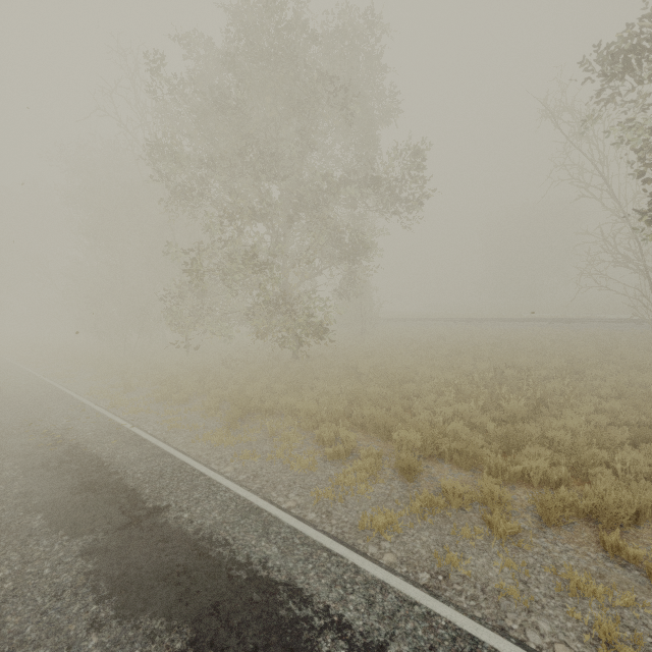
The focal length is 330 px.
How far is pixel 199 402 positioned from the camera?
12.0 m

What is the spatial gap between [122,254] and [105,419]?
48.1 ft

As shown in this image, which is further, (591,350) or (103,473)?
(591,350)

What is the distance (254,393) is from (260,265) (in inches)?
179

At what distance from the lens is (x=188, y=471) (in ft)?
22.7

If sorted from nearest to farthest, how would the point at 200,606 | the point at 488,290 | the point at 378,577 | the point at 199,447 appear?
1. the point at 200,606
2. the point at 378,577
3. the point at 199,447
4. the point at 488,290

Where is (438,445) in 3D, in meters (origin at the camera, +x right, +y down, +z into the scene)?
(2.59, 2.75, 7.50)

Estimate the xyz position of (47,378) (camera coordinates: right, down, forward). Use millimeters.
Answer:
(-14343, 2701, 16781)

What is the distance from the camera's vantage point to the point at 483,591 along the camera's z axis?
405 centimetres

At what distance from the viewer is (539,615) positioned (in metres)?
3.72

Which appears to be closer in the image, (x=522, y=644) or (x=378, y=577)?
(x=522, y=644)

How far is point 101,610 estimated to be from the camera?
3.77 meters

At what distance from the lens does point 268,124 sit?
1414cm

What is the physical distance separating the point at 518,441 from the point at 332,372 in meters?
8.17

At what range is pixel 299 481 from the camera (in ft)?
21.8

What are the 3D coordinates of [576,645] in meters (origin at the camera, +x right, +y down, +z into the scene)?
(2.61, 3.33, 3.40)

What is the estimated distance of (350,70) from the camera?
50.1 ft

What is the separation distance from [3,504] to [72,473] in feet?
3.73

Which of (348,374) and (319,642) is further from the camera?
(348,374)

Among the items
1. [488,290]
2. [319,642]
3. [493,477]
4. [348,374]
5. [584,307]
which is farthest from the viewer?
[488,290]

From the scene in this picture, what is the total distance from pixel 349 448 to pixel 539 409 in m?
5.46
